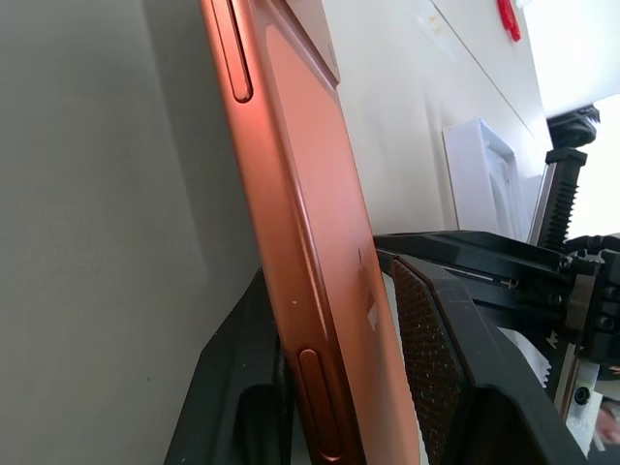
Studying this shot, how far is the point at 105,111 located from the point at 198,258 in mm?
37

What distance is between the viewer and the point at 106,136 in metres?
0.08

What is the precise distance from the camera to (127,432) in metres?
0.07

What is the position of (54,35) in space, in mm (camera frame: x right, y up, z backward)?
(-52, 40, -76)

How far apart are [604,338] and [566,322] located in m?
0.01

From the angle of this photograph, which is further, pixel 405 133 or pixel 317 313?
pixel 405 133

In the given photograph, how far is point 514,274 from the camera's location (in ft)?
0.47

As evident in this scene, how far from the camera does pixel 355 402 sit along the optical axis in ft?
0.21

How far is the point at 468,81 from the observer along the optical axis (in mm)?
318

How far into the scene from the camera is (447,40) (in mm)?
291

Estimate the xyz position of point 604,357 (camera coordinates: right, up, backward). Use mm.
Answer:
(102, -43, -131)

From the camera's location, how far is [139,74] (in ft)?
0.29

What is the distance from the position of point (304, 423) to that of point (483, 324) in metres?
0.04

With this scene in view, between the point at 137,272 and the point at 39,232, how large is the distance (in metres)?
0.02

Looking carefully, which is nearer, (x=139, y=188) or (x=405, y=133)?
(x=139, y=188)

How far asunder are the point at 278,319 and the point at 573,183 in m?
0.18

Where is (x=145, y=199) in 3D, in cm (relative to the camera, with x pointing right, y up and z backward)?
(-3.6, 0.8, -8.3)

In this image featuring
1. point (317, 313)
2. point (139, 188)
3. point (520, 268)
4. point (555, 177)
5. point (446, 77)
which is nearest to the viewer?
point (317, 313)

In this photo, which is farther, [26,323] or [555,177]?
[555,177]

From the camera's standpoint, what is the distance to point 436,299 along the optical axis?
0.238 ft

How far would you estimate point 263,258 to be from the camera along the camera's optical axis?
6.1 centimetres

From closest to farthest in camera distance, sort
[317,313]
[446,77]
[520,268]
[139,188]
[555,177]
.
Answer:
[317,313] < [139,188] < [520,268] < [555,177] < [446,77]
